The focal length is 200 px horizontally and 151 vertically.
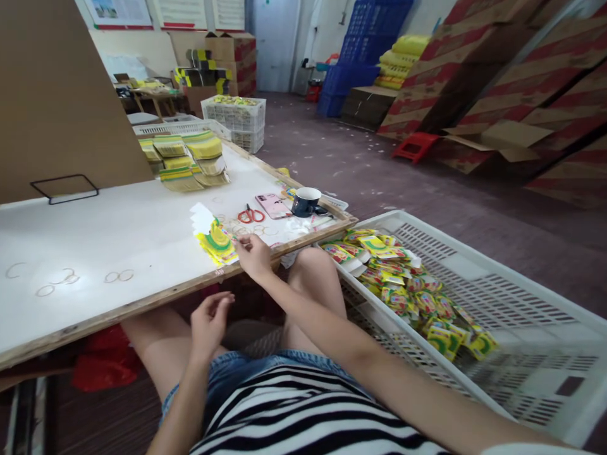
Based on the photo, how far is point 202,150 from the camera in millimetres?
547

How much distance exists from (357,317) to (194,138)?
2.917 feet

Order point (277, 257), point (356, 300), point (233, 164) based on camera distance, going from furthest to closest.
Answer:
point (233, 164)
point (356, 300)
point (277, 257)

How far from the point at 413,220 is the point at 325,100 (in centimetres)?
361.2

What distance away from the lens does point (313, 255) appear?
50.8 cm

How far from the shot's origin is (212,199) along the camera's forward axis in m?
0.65

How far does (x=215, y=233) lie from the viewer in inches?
16.20

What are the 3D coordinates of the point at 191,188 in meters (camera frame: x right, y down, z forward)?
(-0.374, -0.178, 0.623)

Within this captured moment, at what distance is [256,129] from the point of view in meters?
1.99

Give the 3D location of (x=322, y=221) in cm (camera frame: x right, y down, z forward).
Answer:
(5.3, -2.2, 65.6)

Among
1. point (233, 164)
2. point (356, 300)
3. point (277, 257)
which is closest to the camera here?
point (277, 257)

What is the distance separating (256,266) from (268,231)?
0.24 metres

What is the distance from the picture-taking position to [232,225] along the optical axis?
577mm

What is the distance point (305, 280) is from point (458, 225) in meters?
1.90

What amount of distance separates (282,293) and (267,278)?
42 millimetres

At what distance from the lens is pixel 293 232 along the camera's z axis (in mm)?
584

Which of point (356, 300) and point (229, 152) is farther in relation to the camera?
point (229, 152)

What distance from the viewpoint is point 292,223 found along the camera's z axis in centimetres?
60.8

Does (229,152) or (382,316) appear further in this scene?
(229,152)

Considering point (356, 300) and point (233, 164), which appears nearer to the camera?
point (356, 300)

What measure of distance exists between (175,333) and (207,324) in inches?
6.34

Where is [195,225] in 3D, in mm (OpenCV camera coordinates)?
(-244, -6, 422)

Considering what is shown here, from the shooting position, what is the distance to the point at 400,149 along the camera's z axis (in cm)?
267.8
